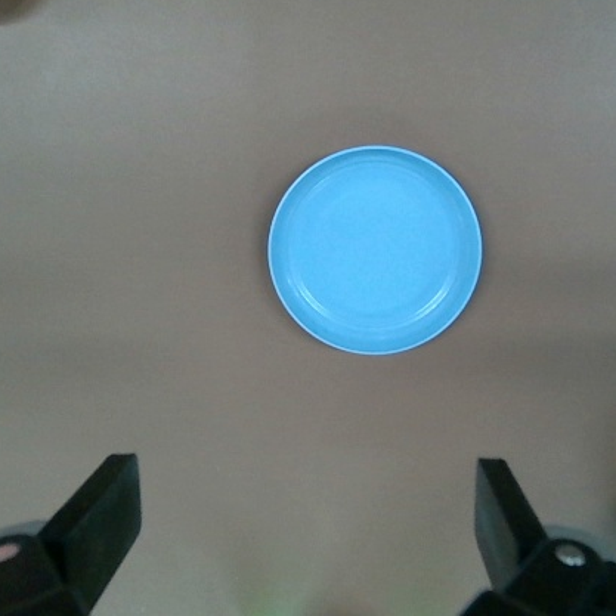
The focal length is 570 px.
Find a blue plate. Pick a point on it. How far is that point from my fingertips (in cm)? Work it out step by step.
Where the fingertips would meet: at (313, 471), depth ≈ 16.4 cm
Blue plate: at (374, 238), depth ≈ 54.6 cm
Ahead = object depth - fingertip depth = 54.6 - 16.4 = 38.2 cm
Right of the fingertips ≈ 3.3 cm
Down from the fingertips ≈ -8.4 cm
Distance = sqrt(ahead^2 + right^2 + down^2) = sqrt(38.2^2 + 3.3^2 + (-8.4)^2) = 39.3 cm
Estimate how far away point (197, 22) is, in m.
0.512
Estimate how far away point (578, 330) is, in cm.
56.9
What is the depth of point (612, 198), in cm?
54.1
